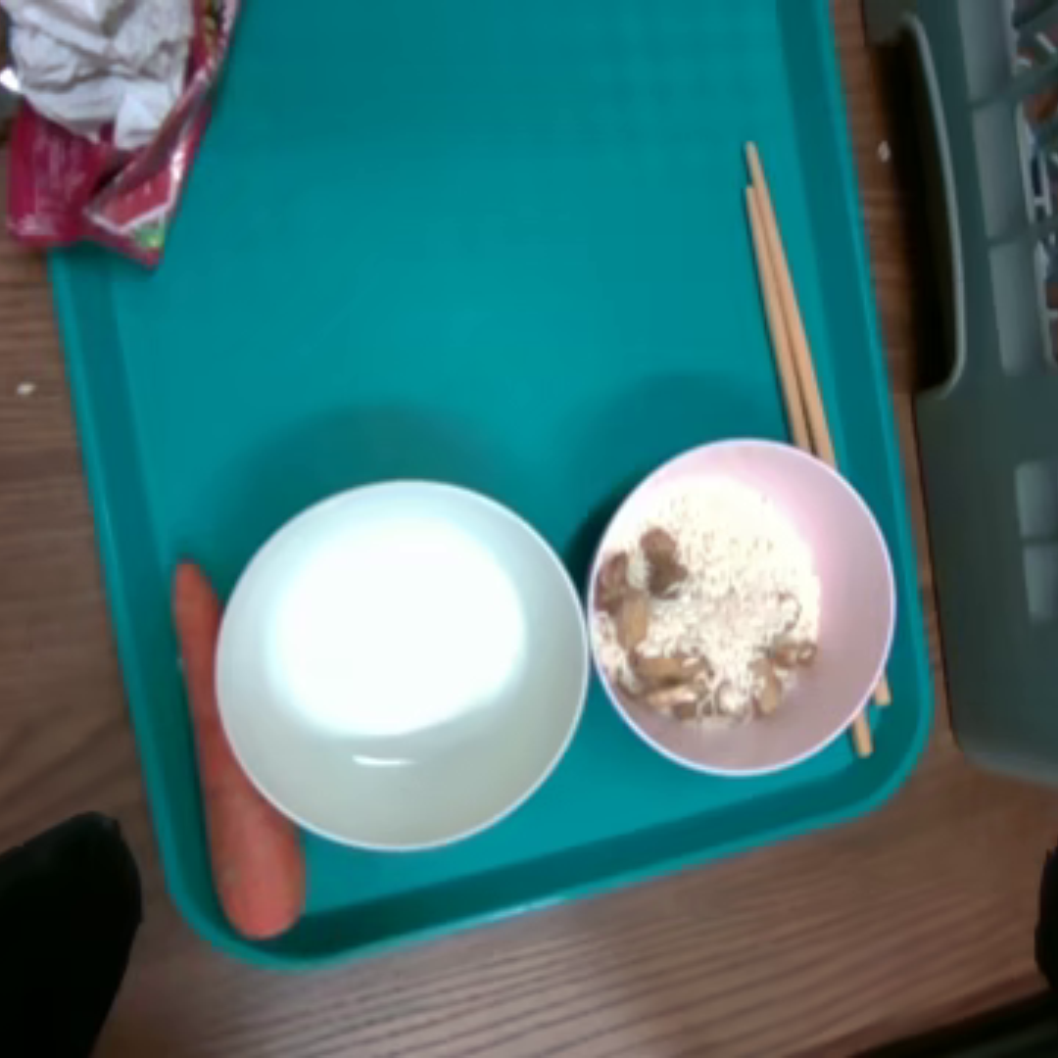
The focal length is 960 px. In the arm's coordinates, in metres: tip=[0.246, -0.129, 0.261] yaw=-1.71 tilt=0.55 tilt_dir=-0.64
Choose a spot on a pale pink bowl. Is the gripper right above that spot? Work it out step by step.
Pale pink bowl: pixel (753, 747)
Spot straight below the gripper: (381, 640)
Offset right in the picture ≈ 0.135 m
Offset up in the picture ≈ -0.041 m
Picture right, in the arm's axes = (cos(yaw), sin(yaw)) = (cos(-1.71), sin(-1.71)) = (-0.139, -0.990)
Picture up, in the arm's axes = (-sin(yaw), cos(yaw)) = (0.990, -0.139)
Move = offset right × picture right + offset up × picture up = 0.135 × (-0.139, -0.990) + (-0.041) × (0.990, -0.139) = (-0.059, -0.128) m
Goal = tip + move = (0.246, -0.129) + (-0.059, -0.128) = (0.187, -0.257) m
Distance to move = √((-0.059)² + (-0.128)²) = 0.141 m
Lined up (within 0.02 m)? 0.141 ≥ 0.02, so no
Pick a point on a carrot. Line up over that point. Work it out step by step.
Carrot: pixel (257, 868)
Spot straight below the gripper: (381, 640)
Offset right in the picture ≈ -0.041 m
Offset up in the picture ≈ -0.073 m
Picture right, in the arm's axes = (cos(yaw), sin(yaw)) = (cos(-1.71), sin(-1.71)) = (-0.139, -0.990)
Picture up, in the arm's axes = (-sin(yaw), cos(yaw)) = (0.990, -0.139)
Move = offset right × picture right + offset up × picture up = -0.041 × (-0.139, -0.990) + (-0.073) × (0.990, -0.139) = (-0.067, 0.051) m
Goal = tip + move = (0.246, -0.129) + (-0.067, 0.051) = (0.179, -0.078) m
Distance to move = √((-0.067)² + 0.051²) = 0.084 m
Already lined up (within 0.02 m)? 0.084 ≥ 0.02, so no
